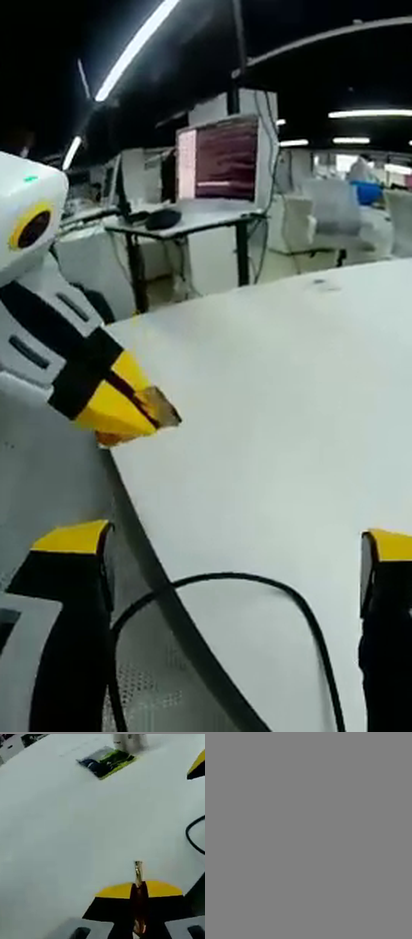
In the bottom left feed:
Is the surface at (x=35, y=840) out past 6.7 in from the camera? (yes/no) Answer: Yes.
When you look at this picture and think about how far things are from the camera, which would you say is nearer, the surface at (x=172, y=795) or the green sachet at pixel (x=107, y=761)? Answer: The surface at (x=172, y=795) is nearer.
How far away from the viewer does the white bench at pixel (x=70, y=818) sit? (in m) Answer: 0.300 m, roughly.
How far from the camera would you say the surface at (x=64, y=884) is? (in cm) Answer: Maybe 22.6 cm.
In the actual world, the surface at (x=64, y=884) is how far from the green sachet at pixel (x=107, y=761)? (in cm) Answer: I'd say 32.2 cm.
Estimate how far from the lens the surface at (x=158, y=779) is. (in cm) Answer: Roughly 29.3 cm from the viewpoint.
